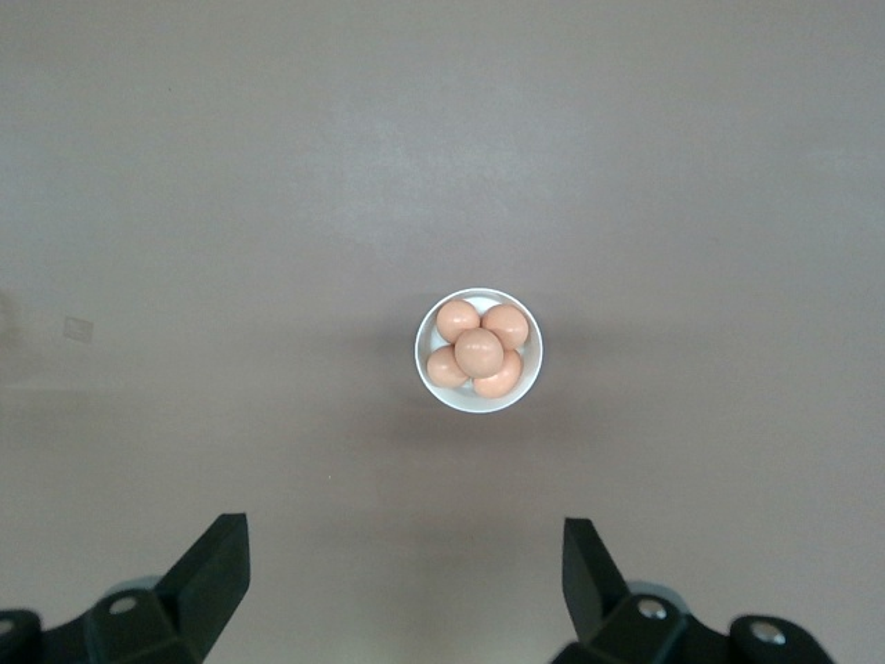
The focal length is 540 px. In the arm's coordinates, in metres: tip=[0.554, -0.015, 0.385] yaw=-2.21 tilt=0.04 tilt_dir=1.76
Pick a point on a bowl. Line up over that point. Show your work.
Bowl: at (462, 397)
Going straight down, the gripper lands at: (441, 341)
Offset right in the picture ≈ 0.020 m
Offset up in the picture ≈ -0.054 m
Picture right, in the arm's axes = (cos(yaw), sin(yaw)) = (cos(-2.21), sin(-2.21)) = (-0.597, -0.803)
Picture up, in the arm's axes = (-sin(yaw), cos(yaw)) = (0.803, -0.597)
Move = offset right × picture right + offset up × picture up = 0.020 × (-0.597, -0.803) + (-0.054) × (0.803, -0.597) = (-0.055, 0.016) m
Goal = tip + move = (0.554, -0.015) + (-0.055, 0.016) = (0.499, 0.001) m
Distance to move = √((-0.055)² + 0.016²) = 0.057 m
Lined up before moving (within 0.02 m)? 0.057 ≥ 0.02, so no
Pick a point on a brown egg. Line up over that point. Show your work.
Brown egg: at (495, 386)
Going straight down, the gripper lands at: (441, 341)
Offset right in the picture ≈ 0.051 m
Offset up in the picture ≈ -0.039 m
Picture right, in the arm's axes = (cos(yaw), sin(yaw)) = (cos(-2.21), sin(-2.21)) = (-0.597, -0.803)
Picture up, in the arm's axes = (-sin(yaw), cos(yaw)) = (0.803, -0.597)
Move = offset right × picture right + offset up × picture up = 0.051 × (-0.597, -0.803) + (-0.039) × (0.803, -0.597) = (-0.062, -0.018) m
Goal = tip + move = (0.554, -0.015) + (-0.062, -0.018) = (0.492, -0.033) m
Distance to move = √((-0.062)² + (-0.018)²) = 0.065 m
Lined up before moving (within 0.02 m)? 0.065 ≥ 0.02, so no
